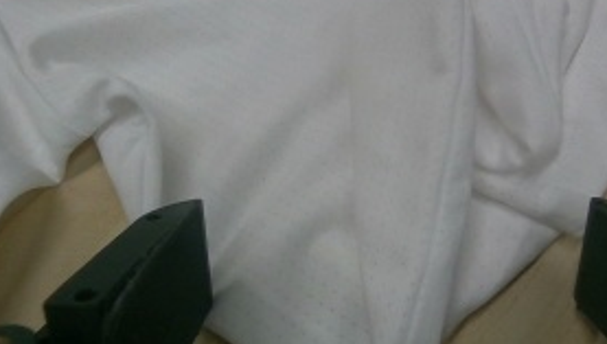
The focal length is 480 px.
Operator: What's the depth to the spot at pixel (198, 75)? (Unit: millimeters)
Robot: 140 millimeters
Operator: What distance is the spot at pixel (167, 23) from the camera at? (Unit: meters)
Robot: 0.15 meters
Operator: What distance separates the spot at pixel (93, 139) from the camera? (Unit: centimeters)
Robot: 13 centimeters
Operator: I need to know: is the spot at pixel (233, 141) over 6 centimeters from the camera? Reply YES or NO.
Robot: YES
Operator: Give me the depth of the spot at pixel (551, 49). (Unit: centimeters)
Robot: 13 centimeters
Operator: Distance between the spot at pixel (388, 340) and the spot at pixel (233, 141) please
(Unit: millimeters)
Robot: 63 millimeters
